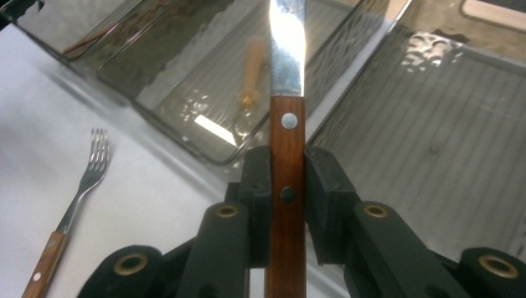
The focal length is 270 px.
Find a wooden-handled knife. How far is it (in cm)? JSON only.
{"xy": [285, 270], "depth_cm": 8.5}
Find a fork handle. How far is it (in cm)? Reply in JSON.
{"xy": [42, 275], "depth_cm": 22.7}
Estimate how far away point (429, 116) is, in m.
0.248
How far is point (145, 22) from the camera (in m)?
0.272
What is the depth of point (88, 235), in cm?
24.9
